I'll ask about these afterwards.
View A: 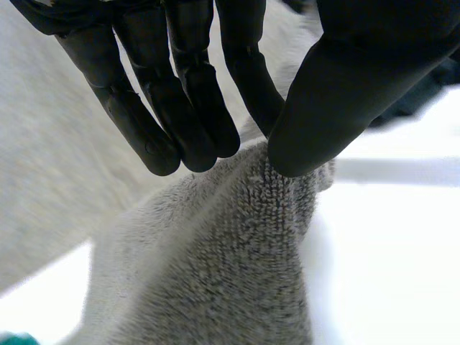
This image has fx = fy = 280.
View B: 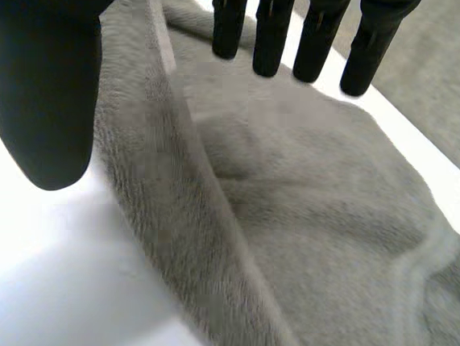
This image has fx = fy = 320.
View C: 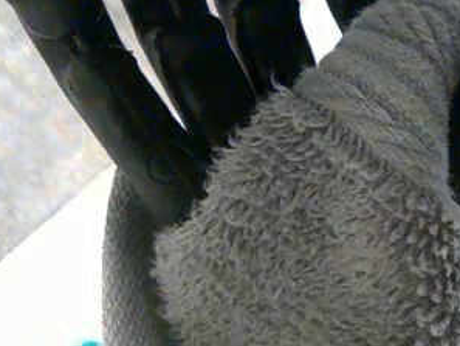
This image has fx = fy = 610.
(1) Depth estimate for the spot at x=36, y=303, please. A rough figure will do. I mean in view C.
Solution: 54cm.
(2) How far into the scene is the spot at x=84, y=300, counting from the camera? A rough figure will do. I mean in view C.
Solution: 49cm.
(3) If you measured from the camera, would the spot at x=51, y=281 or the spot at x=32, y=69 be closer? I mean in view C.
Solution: The spot at x=51, y=281.
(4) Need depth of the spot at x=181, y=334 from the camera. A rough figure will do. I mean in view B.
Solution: 15cm.
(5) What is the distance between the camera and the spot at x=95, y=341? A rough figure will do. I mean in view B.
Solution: 13cm.
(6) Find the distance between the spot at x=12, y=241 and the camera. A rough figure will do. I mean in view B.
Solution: 14cm.
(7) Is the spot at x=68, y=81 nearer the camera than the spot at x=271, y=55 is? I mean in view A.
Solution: Yes.
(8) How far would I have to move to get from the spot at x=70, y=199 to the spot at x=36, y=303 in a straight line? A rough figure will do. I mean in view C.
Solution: 16cm.
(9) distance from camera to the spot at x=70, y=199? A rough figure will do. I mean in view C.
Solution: 68cm.
